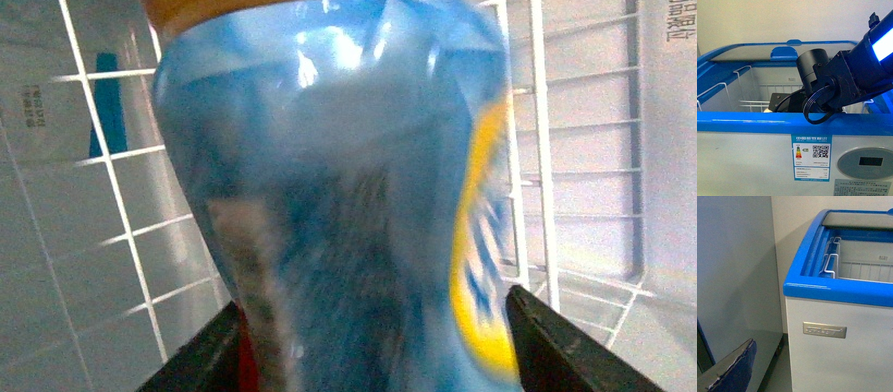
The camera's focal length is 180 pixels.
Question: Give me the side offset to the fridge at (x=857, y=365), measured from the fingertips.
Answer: 75 millimetres right.

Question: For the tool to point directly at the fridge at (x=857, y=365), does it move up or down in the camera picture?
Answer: Down.

